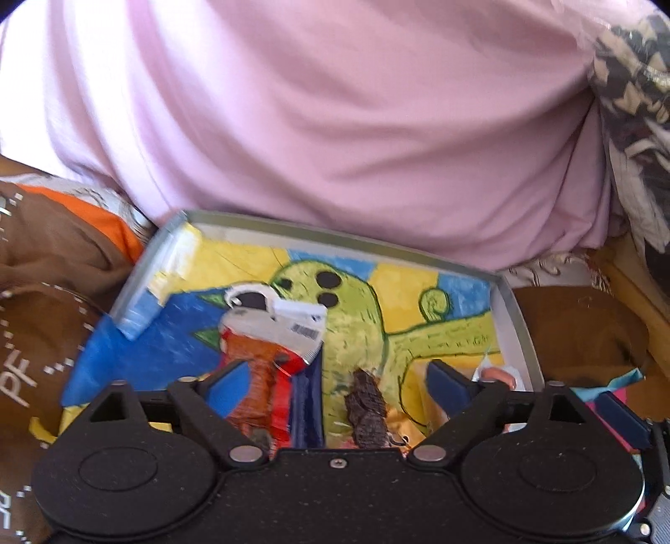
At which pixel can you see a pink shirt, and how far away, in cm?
(335, 126), 26.7 cm

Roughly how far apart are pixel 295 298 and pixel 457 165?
220 millimetres

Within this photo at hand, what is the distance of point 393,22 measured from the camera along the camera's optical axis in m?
0.228

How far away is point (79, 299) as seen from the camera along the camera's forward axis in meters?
0.161

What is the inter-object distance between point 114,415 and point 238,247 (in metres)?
0.238

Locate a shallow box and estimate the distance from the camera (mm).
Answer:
(513, 318), 282 mm

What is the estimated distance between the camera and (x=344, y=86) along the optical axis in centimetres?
25.1

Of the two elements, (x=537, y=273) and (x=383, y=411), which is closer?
(x=383, y=411)

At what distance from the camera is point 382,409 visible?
20.1 cm

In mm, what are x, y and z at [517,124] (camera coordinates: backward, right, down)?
(-276, 201, -186)

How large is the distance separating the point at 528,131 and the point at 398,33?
0.196 meters

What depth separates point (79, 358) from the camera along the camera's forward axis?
15.2cm

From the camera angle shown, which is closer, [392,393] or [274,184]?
[392,393]

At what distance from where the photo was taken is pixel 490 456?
5.3 centimetres

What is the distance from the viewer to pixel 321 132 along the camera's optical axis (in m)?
0.268

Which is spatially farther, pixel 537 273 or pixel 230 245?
pixel 537 273

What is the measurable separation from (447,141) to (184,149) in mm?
262

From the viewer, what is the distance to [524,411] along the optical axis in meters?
0.082

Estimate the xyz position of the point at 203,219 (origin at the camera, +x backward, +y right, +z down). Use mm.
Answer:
(-282, -132, -68)
